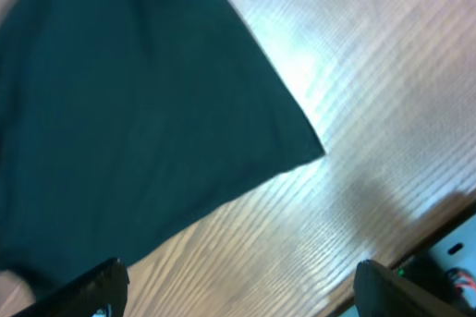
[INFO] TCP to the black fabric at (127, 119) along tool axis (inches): 12
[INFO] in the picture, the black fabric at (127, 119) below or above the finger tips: above
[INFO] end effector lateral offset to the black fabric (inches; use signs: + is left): +6
